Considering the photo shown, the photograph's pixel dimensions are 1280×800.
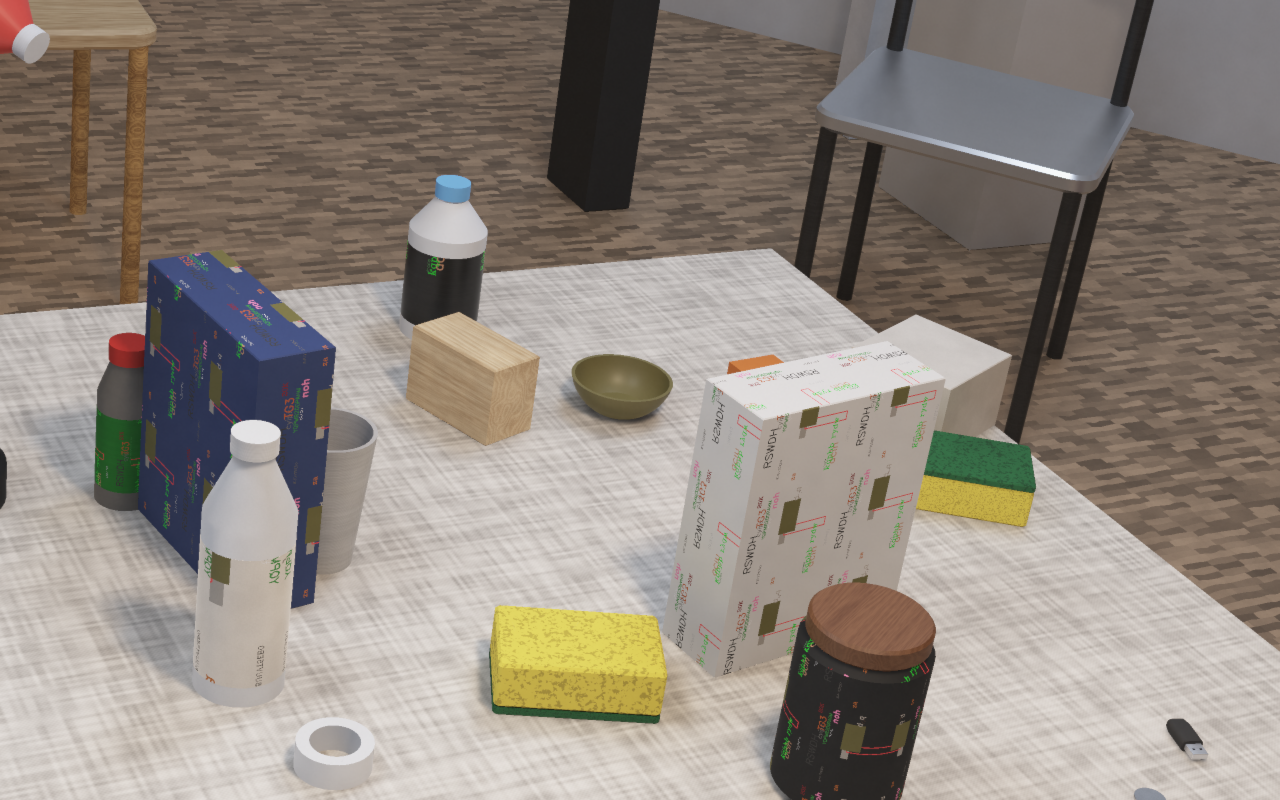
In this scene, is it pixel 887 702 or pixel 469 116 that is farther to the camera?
pixel 469 116

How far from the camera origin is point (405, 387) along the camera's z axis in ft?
5.932

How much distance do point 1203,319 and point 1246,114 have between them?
1.021 m

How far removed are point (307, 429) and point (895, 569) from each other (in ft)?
1.430

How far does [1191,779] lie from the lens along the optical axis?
1465 millimetres

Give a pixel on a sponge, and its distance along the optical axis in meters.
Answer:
[978, 479], 1.727 meters

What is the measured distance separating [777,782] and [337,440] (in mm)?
405

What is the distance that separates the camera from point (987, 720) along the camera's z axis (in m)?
1.493

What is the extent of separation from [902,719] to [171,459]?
1.782ft

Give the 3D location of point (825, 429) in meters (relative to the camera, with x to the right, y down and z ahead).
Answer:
(0.123, 0.020, 1.441)

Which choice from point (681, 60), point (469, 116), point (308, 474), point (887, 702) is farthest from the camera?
point (681, 60)

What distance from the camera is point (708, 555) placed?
147.2cm

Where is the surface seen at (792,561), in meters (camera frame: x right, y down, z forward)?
(0.104, 0.111, 1.484)

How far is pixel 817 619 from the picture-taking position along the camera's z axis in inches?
52.47

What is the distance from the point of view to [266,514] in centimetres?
133.0

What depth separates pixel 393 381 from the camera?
5.954 feet

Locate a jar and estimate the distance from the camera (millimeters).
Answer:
(854,695), 1322 millimeters

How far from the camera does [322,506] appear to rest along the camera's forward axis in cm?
150.5

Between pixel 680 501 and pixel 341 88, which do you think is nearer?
pixel 680 501
